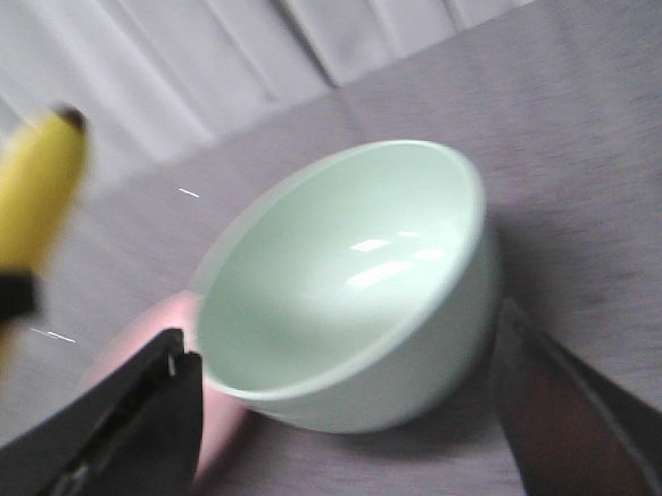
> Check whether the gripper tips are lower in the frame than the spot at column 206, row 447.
no
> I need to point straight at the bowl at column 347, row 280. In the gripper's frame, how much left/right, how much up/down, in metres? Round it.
0.01 to the right, 0.13 down
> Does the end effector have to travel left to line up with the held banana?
yes
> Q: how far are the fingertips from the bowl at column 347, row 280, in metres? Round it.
0.31
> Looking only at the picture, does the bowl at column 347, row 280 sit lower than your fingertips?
no
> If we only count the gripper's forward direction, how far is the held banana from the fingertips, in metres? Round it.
0.14
